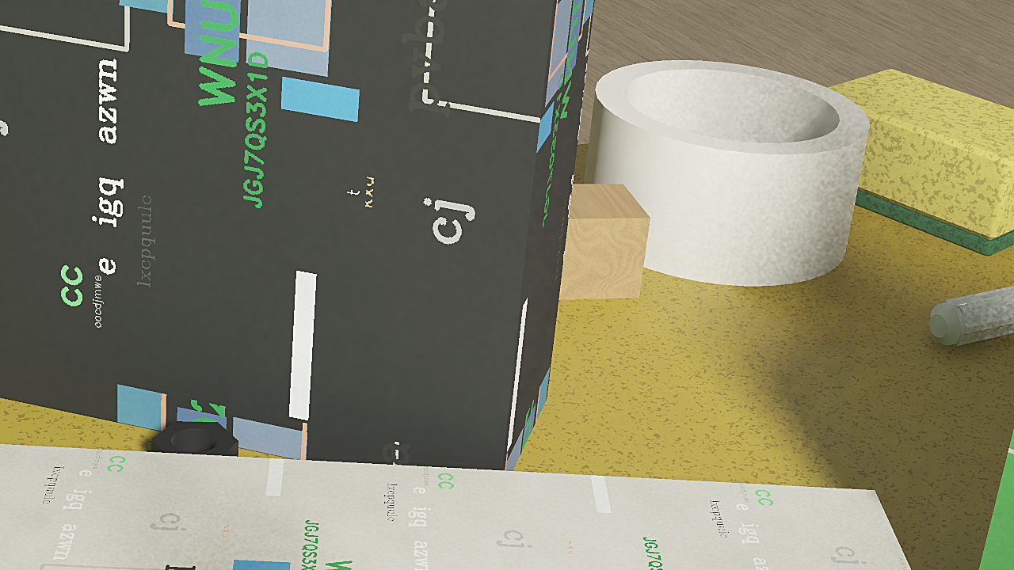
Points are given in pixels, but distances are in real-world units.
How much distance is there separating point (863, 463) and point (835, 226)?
0.435ft

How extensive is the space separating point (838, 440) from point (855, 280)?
0.386ft

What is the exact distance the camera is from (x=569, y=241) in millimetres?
573

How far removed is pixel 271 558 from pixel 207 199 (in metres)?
0.097

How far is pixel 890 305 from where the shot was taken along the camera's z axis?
23.73 inches

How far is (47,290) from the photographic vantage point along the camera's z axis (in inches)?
18.54

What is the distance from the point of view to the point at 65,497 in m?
0.420

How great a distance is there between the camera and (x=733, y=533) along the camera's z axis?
1.422 feet

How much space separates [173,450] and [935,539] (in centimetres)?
20.0

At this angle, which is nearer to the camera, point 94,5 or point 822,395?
point 94,5

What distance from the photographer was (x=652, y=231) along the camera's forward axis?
605 millimetres

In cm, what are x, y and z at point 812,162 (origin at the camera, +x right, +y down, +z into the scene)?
(10.1, -4.1, 59.2)

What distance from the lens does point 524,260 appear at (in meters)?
0.435

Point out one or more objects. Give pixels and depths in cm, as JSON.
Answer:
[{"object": "block", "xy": [604, 244], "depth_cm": 57.6}]

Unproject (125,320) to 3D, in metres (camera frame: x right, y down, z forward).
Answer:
(-0.100, 0.009, 0.469)

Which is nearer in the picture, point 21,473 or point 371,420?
point 21,473

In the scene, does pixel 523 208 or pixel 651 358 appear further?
pixel 651 358

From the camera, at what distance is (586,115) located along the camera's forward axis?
11.124 ft
